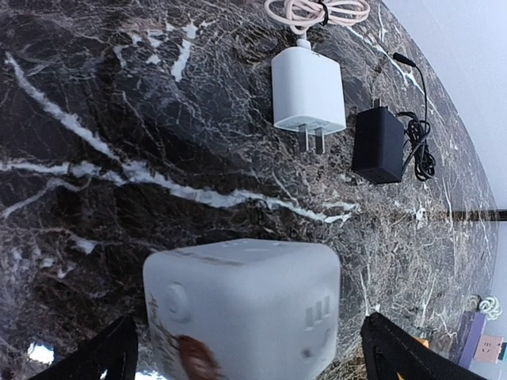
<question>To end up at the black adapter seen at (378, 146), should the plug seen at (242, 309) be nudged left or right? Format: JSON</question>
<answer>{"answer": "right"}</answer>
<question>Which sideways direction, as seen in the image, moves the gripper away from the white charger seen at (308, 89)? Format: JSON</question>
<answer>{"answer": "left"}</answer>
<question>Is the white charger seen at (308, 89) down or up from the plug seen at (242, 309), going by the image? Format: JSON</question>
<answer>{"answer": "up"}</answer>
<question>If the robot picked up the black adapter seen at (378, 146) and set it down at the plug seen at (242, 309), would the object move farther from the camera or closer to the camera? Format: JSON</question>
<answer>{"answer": "closer"}</answer>
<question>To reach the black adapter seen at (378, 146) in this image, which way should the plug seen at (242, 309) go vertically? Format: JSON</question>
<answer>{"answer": "up"}</answer>
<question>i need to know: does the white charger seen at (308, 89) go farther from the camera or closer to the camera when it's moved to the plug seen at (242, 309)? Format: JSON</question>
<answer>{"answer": "closer"}</answer>
